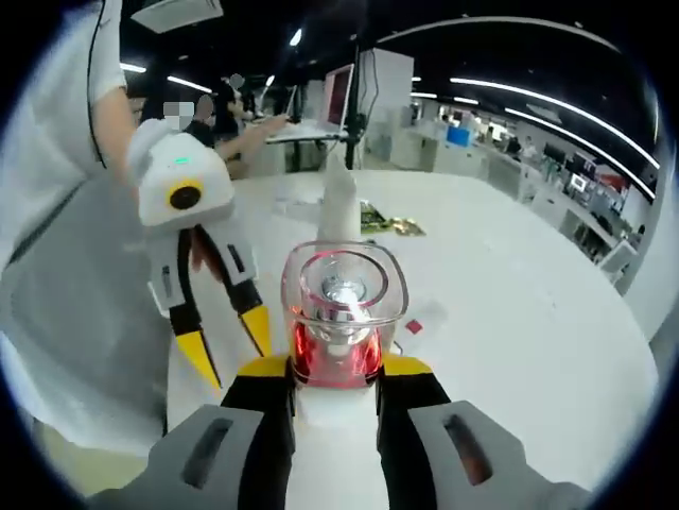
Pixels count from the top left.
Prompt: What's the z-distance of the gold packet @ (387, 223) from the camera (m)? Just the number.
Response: 0.449

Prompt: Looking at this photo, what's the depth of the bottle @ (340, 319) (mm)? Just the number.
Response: 78

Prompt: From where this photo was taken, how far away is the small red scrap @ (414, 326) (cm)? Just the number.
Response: 24.8

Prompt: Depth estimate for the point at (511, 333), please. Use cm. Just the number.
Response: 23.3

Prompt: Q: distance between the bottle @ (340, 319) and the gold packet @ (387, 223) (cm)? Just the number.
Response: 39.6

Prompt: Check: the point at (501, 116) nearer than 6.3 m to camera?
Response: yep

